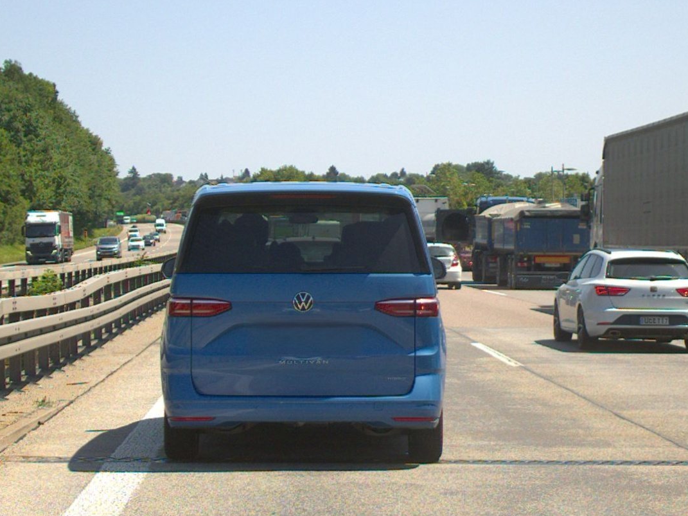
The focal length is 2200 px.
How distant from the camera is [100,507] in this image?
1194 centimetres

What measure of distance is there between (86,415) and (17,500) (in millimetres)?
6122

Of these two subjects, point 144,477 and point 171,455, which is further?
point 171,455

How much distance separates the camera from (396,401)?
541 inches

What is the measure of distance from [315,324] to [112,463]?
5.43 ft

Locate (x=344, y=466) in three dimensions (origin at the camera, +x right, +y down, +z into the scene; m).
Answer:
(0.00, 1.33, 14.08)

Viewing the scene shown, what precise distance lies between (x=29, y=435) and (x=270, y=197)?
3323mm

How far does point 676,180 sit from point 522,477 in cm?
3119

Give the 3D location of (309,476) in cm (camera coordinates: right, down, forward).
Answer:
(-21, 133, 1351)

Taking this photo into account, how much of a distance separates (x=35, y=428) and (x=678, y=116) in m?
29.4

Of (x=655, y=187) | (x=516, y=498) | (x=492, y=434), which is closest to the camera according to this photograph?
(x=516, y=498)

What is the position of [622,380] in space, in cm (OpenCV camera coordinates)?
(296, 129, 2336)

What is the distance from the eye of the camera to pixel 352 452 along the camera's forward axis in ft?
50.0

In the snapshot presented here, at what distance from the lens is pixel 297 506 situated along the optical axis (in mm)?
12036

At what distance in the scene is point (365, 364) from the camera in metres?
13.8

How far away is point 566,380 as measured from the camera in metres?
23.3

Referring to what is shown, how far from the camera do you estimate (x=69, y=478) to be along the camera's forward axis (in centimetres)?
1338

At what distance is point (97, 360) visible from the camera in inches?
1074

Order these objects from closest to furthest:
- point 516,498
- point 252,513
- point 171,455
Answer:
point 252,513
point 516,498
point 171,455

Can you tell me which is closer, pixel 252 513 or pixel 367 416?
pixel 252 513

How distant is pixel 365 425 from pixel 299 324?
0.76 meters

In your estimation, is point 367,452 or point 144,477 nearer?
point 144,477

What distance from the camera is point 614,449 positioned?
1554 centimetres
